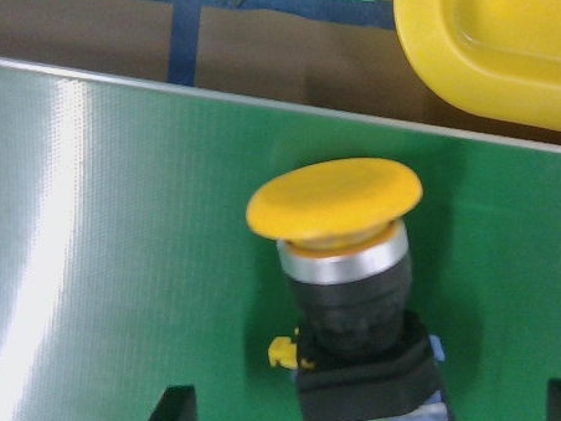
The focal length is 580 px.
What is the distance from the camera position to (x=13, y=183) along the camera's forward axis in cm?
15.4

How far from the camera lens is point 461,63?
17.5 centimetres

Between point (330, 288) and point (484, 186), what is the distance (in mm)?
48

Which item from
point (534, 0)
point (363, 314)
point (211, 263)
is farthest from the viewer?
point (534, 0)

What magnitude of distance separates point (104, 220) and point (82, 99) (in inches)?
1.23

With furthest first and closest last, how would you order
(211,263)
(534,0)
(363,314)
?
(534,0) → (211,263) → (363,314)

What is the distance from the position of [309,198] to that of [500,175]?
50 mm

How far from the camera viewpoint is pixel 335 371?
0.449 feet

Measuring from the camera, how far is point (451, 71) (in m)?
0.18

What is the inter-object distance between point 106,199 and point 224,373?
0.184 ft

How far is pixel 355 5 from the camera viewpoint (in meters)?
0.20

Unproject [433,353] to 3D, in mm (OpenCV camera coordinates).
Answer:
(37, 35, 139)

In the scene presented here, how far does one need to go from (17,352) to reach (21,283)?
2.0 centimetres

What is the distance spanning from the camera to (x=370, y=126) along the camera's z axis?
0.14m

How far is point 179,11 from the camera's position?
209 mm

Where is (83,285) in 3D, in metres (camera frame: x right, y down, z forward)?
(-0.052, 0.020, 0.158)

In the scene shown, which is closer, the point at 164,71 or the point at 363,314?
the point at 363,314

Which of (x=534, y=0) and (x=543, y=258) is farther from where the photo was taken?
(x=534, y=0)

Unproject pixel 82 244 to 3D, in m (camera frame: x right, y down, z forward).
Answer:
(-0.052, 0.009, 0.156)

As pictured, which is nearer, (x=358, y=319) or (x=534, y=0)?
(x=358, y=319)

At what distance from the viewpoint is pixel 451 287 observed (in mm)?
150

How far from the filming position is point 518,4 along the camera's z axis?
0.20 m

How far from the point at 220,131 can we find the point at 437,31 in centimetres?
7.8
